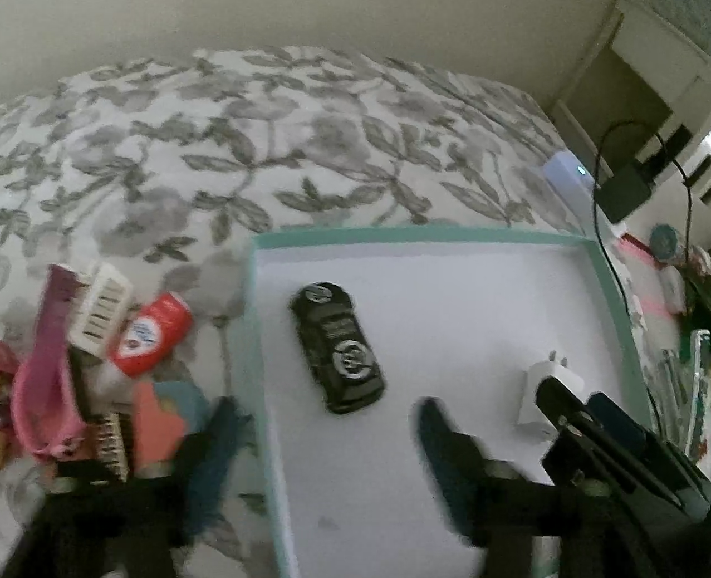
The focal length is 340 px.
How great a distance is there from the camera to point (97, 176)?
214mm

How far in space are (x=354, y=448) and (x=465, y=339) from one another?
99 mm

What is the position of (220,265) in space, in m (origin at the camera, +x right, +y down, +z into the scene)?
(-0.085, -0.015, 0.204)

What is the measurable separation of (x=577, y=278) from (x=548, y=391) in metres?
0.16

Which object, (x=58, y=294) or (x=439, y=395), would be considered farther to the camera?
(x=439, y=395)

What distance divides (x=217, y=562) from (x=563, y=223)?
0.40 m

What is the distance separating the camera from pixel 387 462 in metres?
0.17

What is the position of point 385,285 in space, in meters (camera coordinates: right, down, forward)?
(0.019, -0.002, 0.217)

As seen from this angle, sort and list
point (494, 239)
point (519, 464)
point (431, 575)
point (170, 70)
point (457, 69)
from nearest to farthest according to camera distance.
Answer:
point (431, 575)
point (519, 464)
point (494, 239)
point (170, 70)
point (457, 69)

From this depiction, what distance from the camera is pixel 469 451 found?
0.264 ft

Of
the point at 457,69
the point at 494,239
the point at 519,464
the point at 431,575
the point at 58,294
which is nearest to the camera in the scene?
the point at 58,294

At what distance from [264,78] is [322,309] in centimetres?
27.8

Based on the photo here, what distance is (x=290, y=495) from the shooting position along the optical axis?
0.498ft

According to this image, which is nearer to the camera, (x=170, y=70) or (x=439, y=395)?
(x=439, y=395)

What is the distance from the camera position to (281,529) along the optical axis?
126mm

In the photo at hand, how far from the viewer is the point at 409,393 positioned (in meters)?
0.19

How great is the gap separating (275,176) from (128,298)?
0.14 metres

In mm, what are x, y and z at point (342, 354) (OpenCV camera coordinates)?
(-6, 32, 163)

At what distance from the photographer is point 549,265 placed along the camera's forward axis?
26.3cm

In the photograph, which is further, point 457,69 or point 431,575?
point 457,69

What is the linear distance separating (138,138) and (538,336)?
369 mm

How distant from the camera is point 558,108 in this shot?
1.569ft

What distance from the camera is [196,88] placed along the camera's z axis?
11.11 inches
